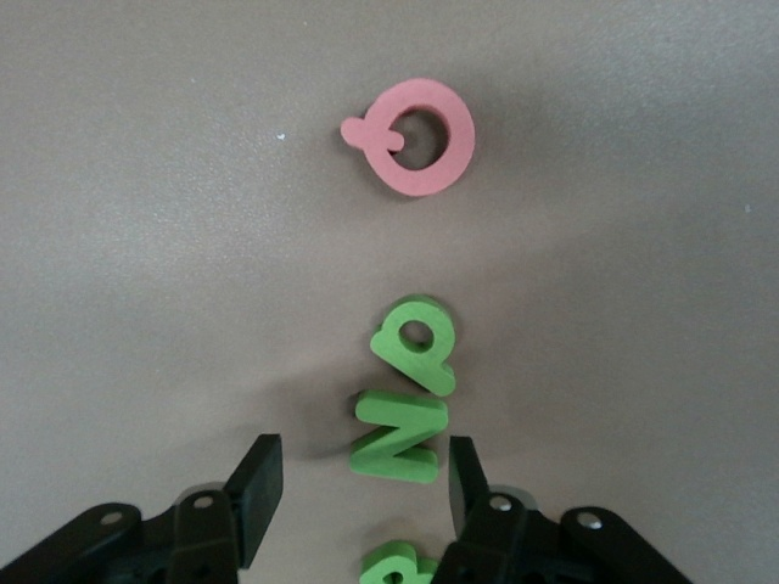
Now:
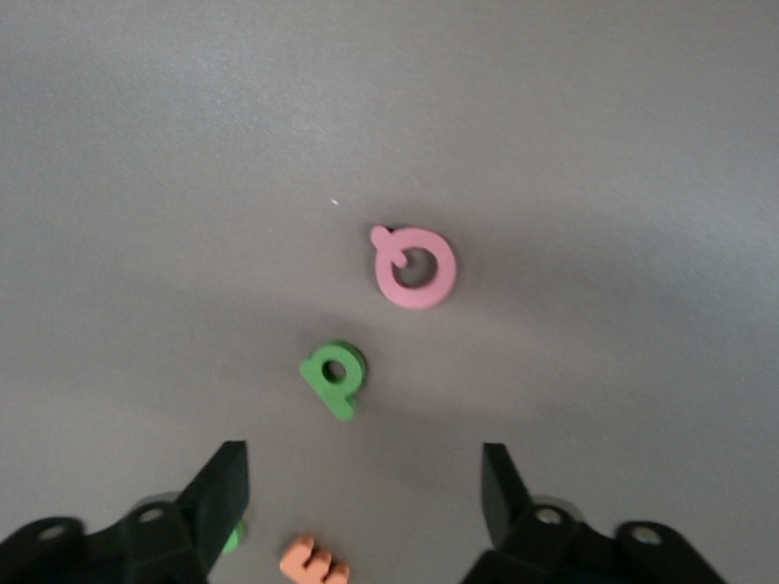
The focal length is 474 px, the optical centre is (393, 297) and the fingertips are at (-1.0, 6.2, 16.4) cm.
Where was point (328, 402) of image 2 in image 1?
[420, 379]
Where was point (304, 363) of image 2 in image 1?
[375, 337]
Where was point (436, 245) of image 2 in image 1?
[425, 91]
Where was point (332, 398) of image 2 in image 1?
[424, 371]
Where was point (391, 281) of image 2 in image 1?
[400, 172]
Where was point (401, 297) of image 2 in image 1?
[425, 184]
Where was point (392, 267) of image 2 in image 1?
[391, 155]
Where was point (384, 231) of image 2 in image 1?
[354, 122]
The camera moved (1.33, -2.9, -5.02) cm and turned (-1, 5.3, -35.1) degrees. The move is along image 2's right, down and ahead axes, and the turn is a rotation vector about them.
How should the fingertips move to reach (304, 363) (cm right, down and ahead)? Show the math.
Same point in image 1: (375, 337)
Lens distortion: small
Corrected for the turn = (375, 337) rotated by (1, -5.3, 35.1) degrees = (316, 299)
Disparity in y = 299 − 363 = -64 px
Pixels from centre = 299 − 297 = 2 px
Depth = (focal length × move down − pixels from centre × move ahead) / disparity = (474 × (-2.9) − 2 × (-5.02)) / (-64) = (-1374.6 − (-10.04)) / (-64) = -1364.56 / (-64) = 21.3 cm
Right of the camera = (x − centre x) × depth / focal length = (304 − 393) × 21.3 / 474 = -4.0 cm
Down from the camera = (y − centre y) × depth / focal length = (363 − 297) × 21.3 / 474 = 3.0 cm
Offset = (right, down, depth) − fingertips = (-4.0, 3.0, 21.3) − (-1.0, 6.2, 16.4) = (-3.0, -3.2, 4.9) cm
If I closed now, would that point be between the fingertips? no
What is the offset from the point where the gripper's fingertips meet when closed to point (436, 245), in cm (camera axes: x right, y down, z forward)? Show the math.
Same point in image 1: (425, 91)
Lens distortion: small
Corrected for the turn = (425, 91) rotated by (1, -5.3, 35.1) degrees = (498, 127)
Disparity in y = 127 − 245 = -118 px
Pixels from centre = 127 − 297 = -170 px
Depth = (focal length × move down − pixels from centre × move ahead) / disparity = (474 × (-2.9) − (-170) × (-5.02)) / (-118) = (-1374.6 − 853.4) / (-118) = -2228 / (-118) = 18.9 cm
Right of the camera = (x − centre x) × depth / focal length = (436 − 393) × 18.9 / 474 = 1.7 cm
Down from the camera = (y − centre y) × depth / focal length = (245 − 297) × 18.9 / 474 = -2.1 cm
Offset = (right, down, depth) − fingertips = (1.7, -2.1, 18.9) − (-1.0, 6.2, 16.4) = (2.7, -8.3, 2.5) cm
If I closed now, would that point be between the fingertips? no
